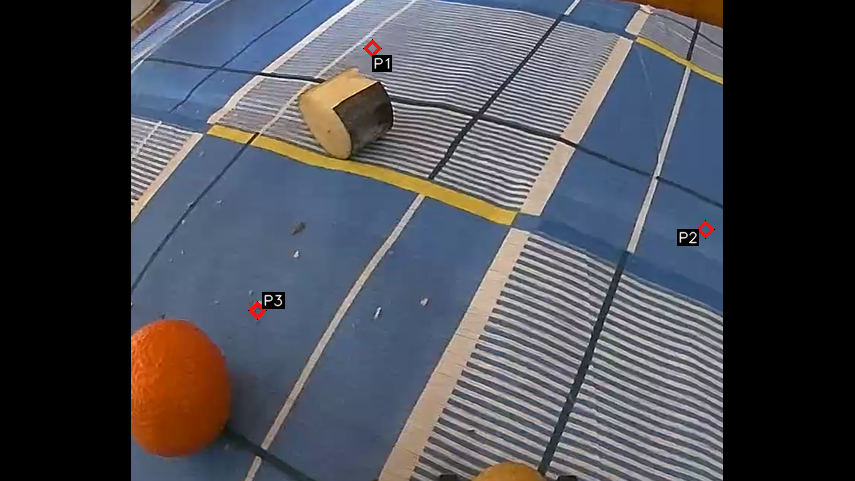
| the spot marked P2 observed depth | 0.16 m |
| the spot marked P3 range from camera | 0.16 m |
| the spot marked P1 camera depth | 0.25 m |
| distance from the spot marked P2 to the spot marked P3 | 0.17 m |
